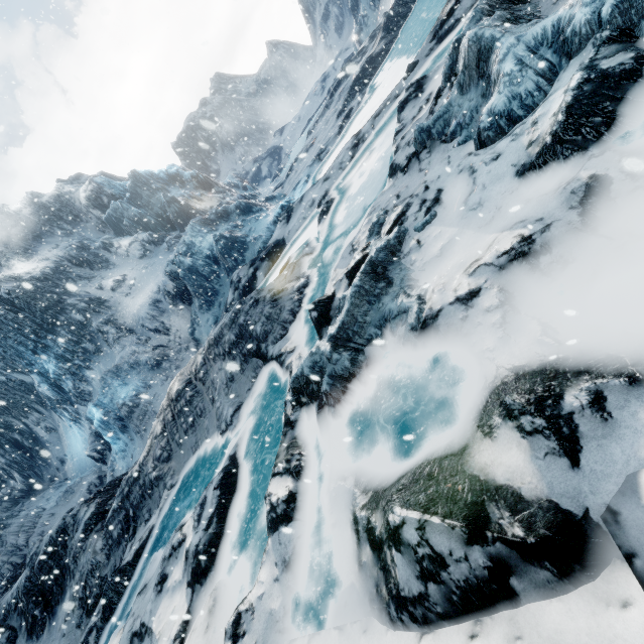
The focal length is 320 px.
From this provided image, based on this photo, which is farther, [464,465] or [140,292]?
[140,292]

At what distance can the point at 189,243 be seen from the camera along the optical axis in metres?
24.7

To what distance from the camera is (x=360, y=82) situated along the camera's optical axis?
22.8 metres

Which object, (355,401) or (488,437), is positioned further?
(355,401)

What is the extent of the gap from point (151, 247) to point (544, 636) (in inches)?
1563

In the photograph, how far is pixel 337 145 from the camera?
20542mm

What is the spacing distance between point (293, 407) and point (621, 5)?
25.6 ft

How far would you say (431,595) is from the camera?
2715mm

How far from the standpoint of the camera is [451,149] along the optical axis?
269 inches

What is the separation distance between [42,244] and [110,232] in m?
8.06

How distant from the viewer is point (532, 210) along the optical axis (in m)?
4.27

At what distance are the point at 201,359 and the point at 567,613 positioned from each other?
40.7ft

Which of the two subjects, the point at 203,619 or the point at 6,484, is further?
the point at 6,484

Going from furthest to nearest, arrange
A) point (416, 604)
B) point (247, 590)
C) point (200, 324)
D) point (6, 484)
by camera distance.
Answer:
point (6, 484)
point (200, 324)
point (247, 590)
point (416, 604)

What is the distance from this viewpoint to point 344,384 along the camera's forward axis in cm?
568

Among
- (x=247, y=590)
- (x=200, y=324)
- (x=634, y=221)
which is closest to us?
(x=634, y=221)

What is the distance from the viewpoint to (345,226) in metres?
11.4

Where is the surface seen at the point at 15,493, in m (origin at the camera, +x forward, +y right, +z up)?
(32.77, -31.05, -17.36)

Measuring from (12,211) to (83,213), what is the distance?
28.9ft

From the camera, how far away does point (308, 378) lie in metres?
6.32

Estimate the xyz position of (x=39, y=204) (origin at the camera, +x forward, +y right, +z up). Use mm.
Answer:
(40472, -35378, 14791)

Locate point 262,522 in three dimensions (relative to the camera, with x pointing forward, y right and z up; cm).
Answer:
(612, -113, -380)

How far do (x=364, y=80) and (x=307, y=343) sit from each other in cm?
2265
